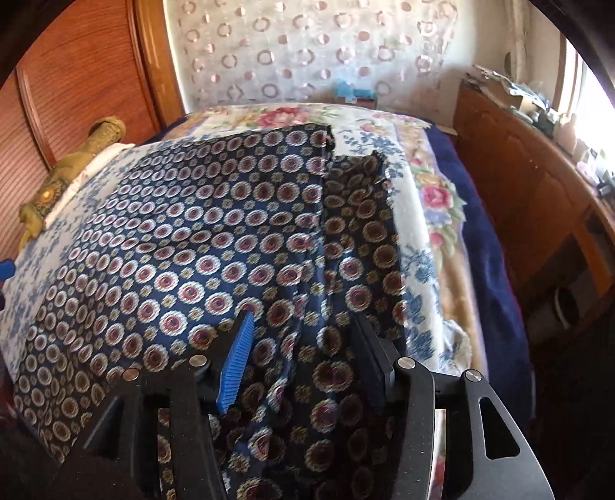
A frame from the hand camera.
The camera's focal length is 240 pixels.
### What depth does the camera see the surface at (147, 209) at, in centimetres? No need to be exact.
18 cm

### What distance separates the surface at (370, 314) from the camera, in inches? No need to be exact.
4 in

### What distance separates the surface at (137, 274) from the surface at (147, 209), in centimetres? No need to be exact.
7 cm

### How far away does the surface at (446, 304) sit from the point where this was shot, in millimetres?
389 mm

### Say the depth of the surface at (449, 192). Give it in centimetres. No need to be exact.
61 cm

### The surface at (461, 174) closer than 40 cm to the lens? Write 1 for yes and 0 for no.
0

